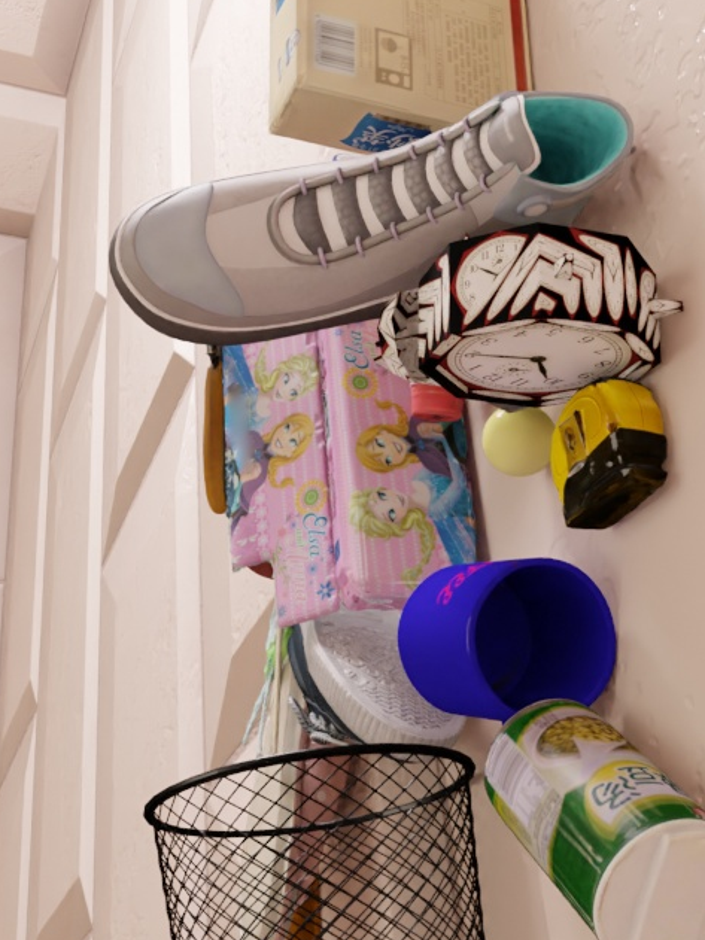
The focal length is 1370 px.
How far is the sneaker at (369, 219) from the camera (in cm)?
69.0
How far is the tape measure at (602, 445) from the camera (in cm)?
65.8
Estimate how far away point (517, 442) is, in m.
0.717
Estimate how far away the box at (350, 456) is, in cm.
84.9
